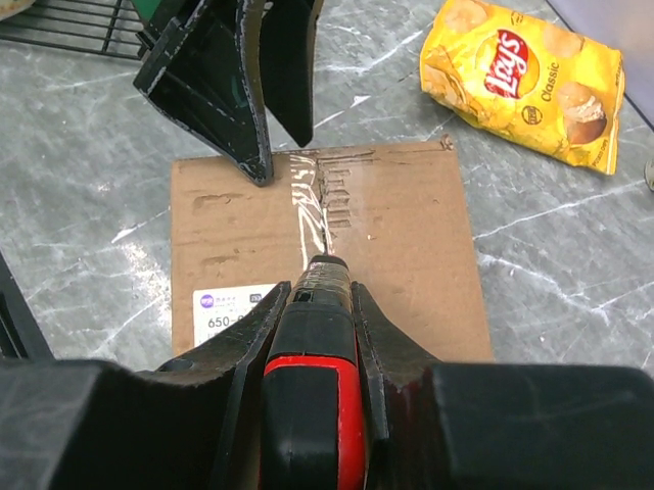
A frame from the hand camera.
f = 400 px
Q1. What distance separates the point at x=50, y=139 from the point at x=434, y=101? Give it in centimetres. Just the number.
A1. 43.8

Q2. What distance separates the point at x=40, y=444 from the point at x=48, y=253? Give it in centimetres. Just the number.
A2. 47.4

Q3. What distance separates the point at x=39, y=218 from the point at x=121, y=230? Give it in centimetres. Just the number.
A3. 8.7

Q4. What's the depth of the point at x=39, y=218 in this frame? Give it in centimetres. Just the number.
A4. 42.2

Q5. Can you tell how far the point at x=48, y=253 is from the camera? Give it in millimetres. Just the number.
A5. 415

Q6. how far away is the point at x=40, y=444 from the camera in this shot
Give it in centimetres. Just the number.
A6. 3.0

